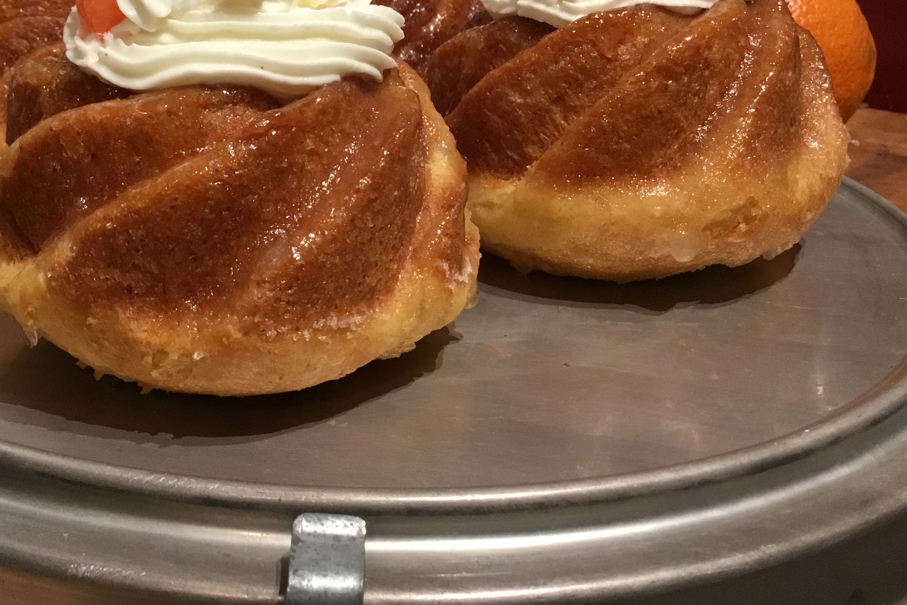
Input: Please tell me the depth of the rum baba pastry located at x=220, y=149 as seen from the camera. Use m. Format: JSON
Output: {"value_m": 0.293}
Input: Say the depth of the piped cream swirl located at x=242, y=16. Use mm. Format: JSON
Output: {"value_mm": 305}
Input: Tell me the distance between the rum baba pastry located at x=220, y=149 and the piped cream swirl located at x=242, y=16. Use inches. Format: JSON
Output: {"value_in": 1.1}
